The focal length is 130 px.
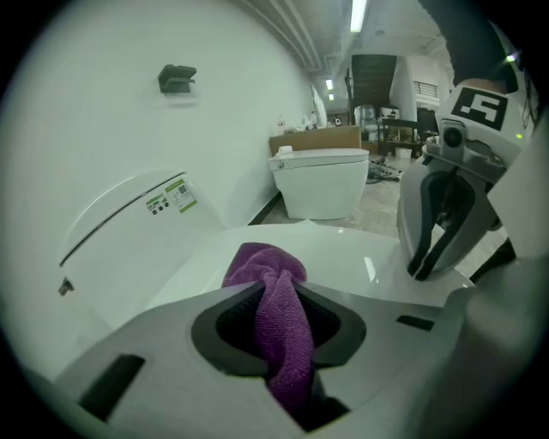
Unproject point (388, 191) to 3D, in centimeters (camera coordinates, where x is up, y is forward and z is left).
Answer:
(29.0, 110.8, -122.2)

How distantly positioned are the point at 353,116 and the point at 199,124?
5.000 m

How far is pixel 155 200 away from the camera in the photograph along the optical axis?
23.1cm

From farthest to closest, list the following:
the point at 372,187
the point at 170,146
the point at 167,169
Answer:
the point at 372,187 → the point at 170,146 → the point at 167,169

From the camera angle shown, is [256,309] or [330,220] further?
[330,220]

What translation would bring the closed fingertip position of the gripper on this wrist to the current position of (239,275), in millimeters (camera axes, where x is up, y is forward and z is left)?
(-5, 15, 43)

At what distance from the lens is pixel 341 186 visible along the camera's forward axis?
783mm

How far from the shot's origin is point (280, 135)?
3.891ft

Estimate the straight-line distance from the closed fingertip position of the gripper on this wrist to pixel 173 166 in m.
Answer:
0.662

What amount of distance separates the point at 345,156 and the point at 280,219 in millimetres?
688

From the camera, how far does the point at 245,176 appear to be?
0.929m

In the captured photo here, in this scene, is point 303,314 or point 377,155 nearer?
point 303,314

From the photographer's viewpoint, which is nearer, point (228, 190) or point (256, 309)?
point (256, 309)

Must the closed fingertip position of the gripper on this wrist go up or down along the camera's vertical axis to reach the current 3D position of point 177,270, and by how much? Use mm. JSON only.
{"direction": "down", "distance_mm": 71}

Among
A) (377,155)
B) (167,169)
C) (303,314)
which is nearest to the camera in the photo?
(303,314)

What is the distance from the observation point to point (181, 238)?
0.907 ft

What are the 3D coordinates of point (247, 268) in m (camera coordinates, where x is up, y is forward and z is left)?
(-0.051, 0.126, 0.027)

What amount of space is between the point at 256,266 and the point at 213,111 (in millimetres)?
905

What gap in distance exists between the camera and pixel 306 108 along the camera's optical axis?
2.338 meters

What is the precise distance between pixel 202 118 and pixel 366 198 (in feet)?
4.720

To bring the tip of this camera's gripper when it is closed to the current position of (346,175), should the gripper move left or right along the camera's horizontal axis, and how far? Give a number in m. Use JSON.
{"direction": "right", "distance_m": 0.451}

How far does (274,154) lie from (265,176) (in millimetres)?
261

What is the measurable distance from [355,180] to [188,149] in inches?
38.62

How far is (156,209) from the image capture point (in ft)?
0.764

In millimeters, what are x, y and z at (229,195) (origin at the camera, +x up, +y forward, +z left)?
(148, 809, 286)

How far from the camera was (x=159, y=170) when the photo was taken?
234 mm

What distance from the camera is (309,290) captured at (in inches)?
3.51
